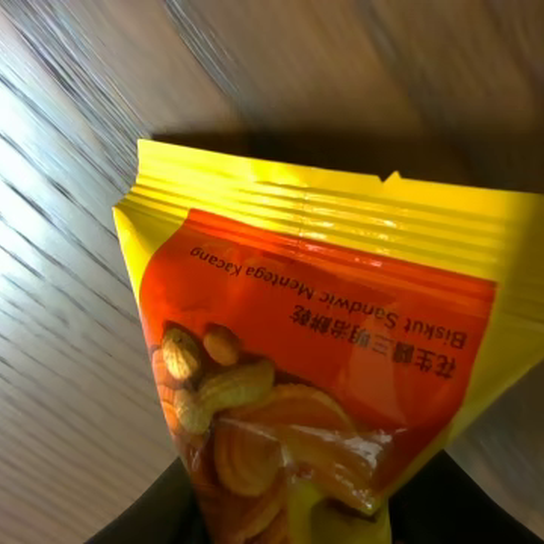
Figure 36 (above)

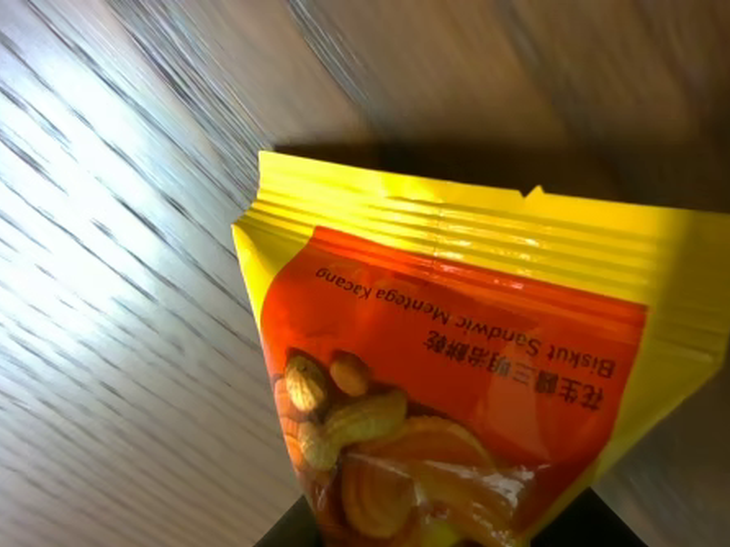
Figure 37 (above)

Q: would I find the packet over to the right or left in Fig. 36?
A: right
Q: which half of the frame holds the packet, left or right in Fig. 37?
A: right
